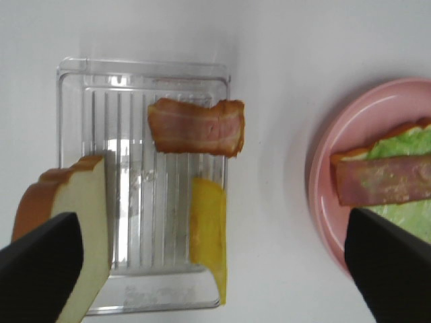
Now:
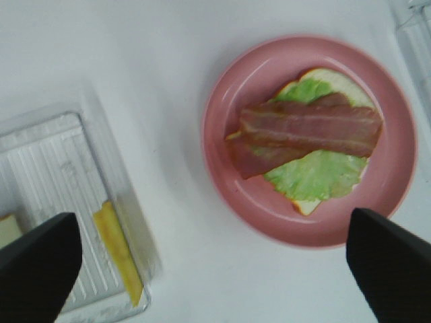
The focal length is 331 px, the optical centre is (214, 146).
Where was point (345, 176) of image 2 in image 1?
[427, 236]
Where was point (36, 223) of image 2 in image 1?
[120, 175]
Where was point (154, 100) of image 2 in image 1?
[277, 94]
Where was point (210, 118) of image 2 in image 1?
[329, 133]
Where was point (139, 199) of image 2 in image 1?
[227, 185]
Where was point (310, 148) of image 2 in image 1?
[411, 198]
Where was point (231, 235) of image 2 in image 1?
[298, 249]
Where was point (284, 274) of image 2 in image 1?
[331, 300]
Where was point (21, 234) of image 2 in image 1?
[103, 178]
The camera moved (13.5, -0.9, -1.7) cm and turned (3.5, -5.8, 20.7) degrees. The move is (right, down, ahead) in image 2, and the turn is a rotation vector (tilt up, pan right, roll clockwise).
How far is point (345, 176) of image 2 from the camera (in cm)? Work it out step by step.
Same point in image 1: (427, 236)
Lens distortion: small
Without the rotation = (427, 236) rotated by (-3.5, 5.8, -20.7) degrees = (505, 170)
Shift in x = 505 − 345 = 160 px
Pixels from centre = 505 − 214 = 291 px
Depth = (focal length × move right − pixels from centre × move ahead) / shift = (331 × 13.5 − 291 × (-1.7)) / 160 = (4468.5 − (-494.7)) / 160 = 4963.2 / 160 = 31.0 cm
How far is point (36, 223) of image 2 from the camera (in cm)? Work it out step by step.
Same point in image 1: (120, 175)
Lens distortion: small
Without the rotation = (120, 175) rotated by (-3.5, 5.8, -20.7) degrees = (173, 219)
Shift in x = 173 − 36 = 137 px
Pixels from centre = 173 − 214 = -41 px
Depth = (focal length × move right − pixels from centre × move ahead) / shift = (331 × 13.5 − (-41) × (-1.7)) / 137 = (4468.5 − 69.7) / 137 = 4398.8 / 137 = 32.1 cm
